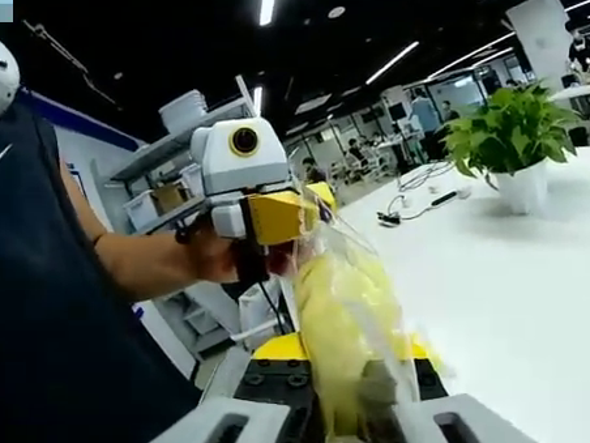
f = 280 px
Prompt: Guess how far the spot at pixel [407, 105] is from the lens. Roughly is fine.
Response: approximately 499 cm

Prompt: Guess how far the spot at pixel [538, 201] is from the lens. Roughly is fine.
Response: approximately 48 cm

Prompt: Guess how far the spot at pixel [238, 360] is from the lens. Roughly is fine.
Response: approximately 36 cm

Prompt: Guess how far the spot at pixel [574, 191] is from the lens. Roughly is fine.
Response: approximately 44 cm

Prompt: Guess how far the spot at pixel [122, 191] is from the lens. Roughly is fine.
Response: approximately 242 cm

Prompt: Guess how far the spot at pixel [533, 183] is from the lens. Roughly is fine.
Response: approximately 46 cm

